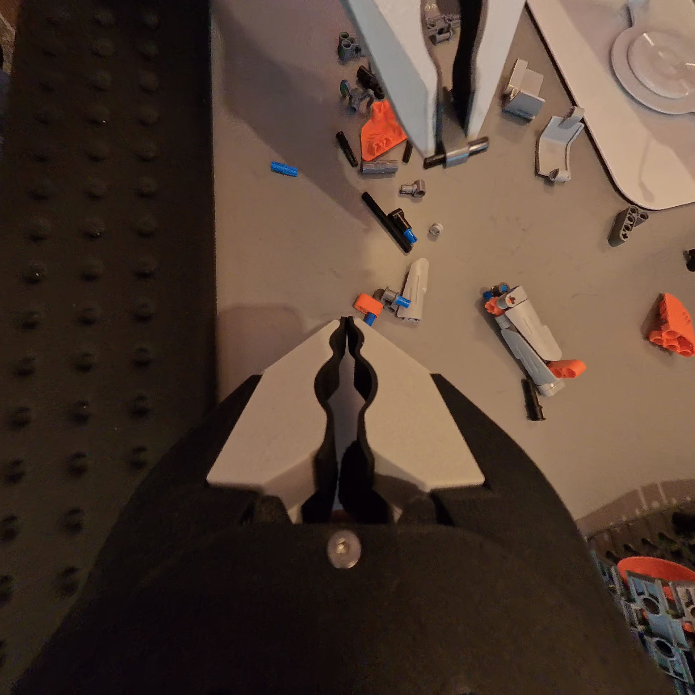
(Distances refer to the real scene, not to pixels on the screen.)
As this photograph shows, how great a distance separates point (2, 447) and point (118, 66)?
0.199 m

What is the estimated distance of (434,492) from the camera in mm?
62

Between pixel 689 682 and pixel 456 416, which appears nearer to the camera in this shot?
pixel 456 416

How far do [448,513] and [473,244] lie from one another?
178 millimetres

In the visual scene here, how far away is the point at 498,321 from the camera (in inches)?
6.78

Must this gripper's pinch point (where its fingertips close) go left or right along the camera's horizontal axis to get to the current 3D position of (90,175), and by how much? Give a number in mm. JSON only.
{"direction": "left", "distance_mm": 129}

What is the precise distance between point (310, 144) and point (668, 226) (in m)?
0.264

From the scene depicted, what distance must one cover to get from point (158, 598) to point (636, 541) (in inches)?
9.20

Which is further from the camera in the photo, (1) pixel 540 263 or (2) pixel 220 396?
(1) pixel 540 263

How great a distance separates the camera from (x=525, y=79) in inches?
8.57

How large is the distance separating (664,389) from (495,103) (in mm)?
230

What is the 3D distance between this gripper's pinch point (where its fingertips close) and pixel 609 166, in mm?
233

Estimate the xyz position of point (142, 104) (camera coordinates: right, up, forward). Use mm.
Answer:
(-110, 131, 157)

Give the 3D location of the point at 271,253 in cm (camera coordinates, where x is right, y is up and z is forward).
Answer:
(-4.5, 5.6, 17.3)

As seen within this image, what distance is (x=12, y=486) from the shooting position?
0.386ft

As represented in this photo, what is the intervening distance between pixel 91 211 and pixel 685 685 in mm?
332

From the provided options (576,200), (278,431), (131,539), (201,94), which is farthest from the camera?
(576,200)

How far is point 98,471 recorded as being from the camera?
0.122 meters

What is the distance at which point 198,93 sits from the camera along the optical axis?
0.561 ft

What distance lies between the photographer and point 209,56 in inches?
7.33

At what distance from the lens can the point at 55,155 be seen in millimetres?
146

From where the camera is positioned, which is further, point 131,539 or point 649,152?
point 649,152

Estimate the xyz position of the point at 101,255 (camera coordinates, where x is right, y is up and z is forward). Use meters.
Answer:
(-0.118, 0.044, 0.139)

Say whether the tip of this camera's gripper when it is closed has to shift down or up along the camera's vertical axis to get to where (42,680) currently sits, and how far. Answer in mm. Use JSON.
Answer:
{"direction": "down", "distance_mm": 60}

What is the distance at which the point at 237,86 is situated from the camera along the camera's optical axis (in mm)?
191

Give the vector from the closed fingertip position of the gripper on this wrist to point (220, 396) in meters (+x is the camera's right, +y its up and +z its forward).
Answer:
(-0.067, -0.041, 0.002)

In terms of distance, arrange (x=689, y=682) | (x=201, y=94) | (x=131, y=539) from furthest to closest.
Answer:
(x=201, y=94) → (x=689, y=682) → (x=131, y=539)
